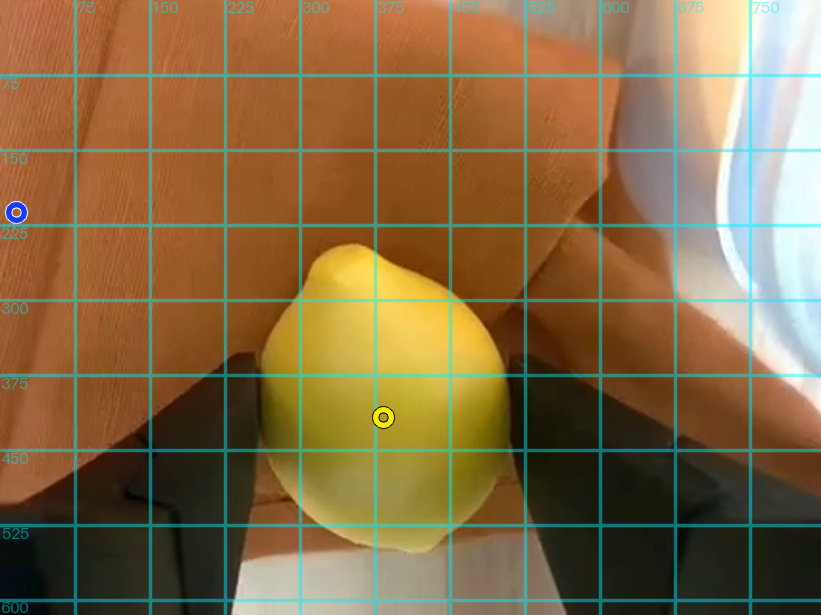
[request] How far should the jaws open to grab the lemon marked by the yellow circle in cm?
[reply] I'd say 4.3 cm.
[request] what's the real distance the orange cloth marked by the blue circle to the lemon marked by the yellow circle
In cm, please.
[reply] It's about 7.2 cm.
